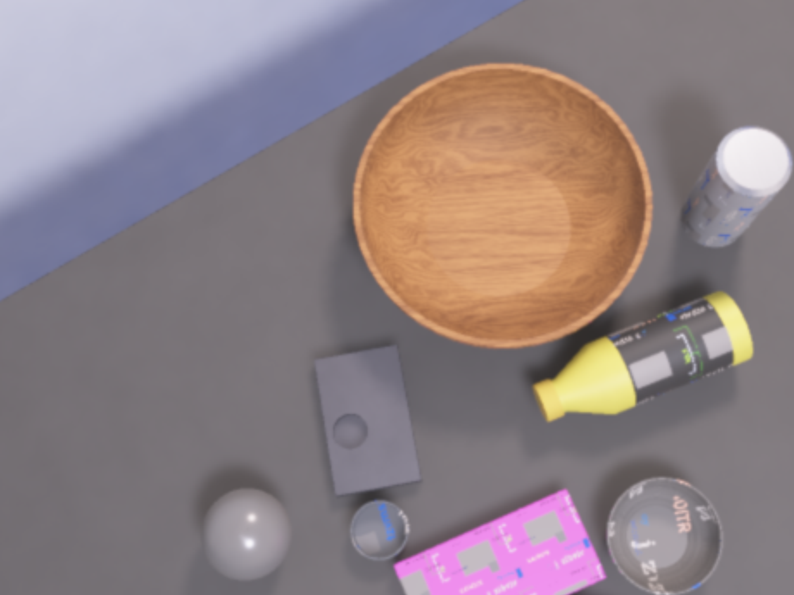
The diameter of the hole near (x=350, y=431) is 28 millimeters.
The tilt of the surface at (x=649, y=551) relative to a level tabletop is 0 degrees.
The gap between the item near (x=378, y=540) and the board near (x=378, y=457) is 10 millimeters.
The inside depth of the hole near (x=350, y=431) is 8 millimeters.
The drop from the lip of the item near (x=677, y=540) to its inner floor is 32 millimeters.
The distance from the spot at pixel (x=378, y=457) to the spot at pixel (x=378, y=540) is 63 millimeters.
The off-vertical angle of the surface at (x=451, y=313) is 49 degrees.
